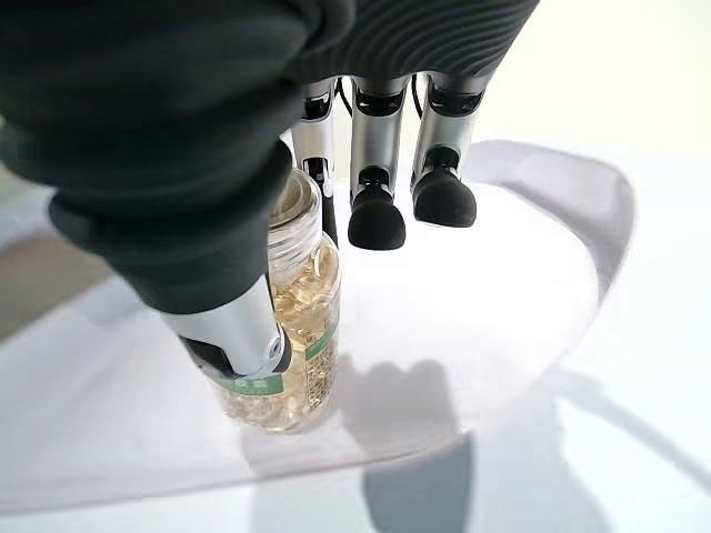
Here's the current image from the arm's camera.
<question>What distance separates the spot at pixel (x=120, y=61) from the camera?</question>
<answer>3.3 centimetres</answer>
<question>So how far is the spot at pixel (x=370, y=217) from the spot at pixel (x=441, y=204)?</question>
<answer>2.5 centimetres</answer>
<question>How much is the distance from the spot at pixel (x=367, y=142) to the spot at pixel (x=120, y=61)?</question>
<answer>9.8 centimetres</answer>
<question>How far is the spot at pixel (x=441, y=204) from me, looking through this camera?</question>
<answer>11.4 centimetres</answer>
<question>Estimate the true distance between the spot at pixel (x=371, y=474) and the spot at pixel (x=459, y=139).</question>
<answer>11.0 centimetres</answer>
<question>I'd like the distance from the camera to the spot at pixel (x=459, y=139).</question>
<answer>11.3 centimetres</answer>
